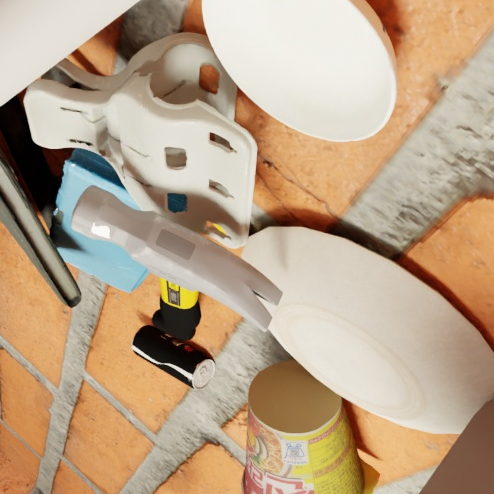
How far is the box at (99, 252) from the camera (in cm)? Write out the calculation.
Endpoints: (82, 149), (105, 283)
Actual size ~ 10.3 cm
Size in pixels = sqrt((105 - 82)**2 + (283 - 149)**2) = 136 px
Focal length ~ 920 px
Distance = focal length * actual size / size in pixels = 920 * 10.3 / 136 = 69.7 cm
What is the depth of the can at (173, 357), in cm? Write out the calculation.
Endpoints: (136, 332), (212, 378)
Actual size ~ 8.2 cm
Size in pixels = sqrt((212 - 136)**2 + (378 - 332)**2) = 89 px
Distance = focal length * actual size / size in pixels = 920 * 8.2 / 89 = 84.8 cm
